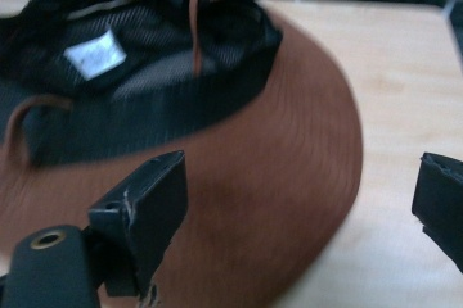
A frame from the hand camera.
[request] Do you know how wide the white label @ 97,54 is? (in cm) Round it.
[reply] 4 centimetres
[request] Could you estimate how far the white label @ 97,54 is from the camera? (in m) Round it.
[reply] 0.25 metres
